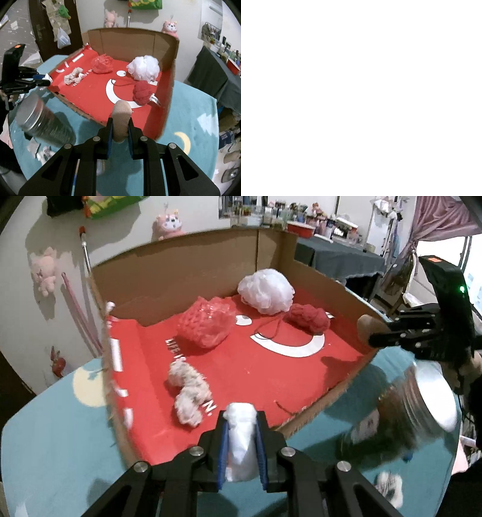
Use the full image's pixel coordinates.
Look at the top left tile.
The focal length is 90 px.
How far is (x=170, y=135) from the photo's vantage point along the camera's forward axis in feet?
0.559

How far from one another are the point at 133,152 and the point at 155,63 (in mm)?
246

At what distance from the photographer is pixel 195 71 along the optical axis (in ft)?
2.708

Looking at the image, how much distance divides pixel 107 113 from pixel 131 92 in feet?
0.273

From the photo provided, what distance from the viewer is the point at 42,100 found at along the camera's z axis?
253 millimetres

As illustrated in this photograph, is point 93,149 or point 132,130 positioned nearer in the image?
point 93,149

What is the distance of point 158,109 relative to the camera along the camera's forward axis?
195mm

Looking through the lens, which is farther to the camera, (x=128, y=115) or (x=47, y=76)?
(x=47, y=76)

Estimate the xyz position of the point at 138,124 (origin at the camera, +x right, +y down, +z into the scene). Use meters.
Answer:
(0.039, 0.055, 0.191)

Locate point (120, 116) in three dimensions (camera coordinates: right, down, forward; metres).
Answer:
(0.000, 0.021, 0.104)

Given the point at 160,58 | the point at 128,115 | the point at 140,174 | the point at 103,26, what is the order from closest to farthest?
the point at 128,115, the point at 140,174, the point at 160,58, the point at 103,26

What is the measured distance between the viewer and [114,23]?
0.920m

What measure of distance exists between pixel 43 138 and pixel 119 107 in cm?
13.0

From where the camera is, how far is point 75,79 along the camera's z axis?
0.275 meters

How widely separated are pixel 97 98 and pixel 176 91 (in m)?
0.229

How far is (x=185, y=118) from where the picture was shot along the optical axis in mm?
190

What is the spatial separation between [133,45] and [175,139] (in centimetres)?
30.2

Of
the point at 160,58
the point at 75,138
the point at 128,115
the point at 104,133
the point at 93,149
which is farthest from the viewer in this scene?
the point at 160,58

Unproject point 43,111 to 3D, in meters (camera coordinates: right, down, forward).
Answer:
(-0.103, 0.018, 0.094)

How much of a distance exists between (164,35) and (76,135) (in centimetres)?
34.8

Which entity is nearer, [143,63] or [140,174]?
[140,174]

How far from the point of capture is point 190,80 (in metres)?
1.022

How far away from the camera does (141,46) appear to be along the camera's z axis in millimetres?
273
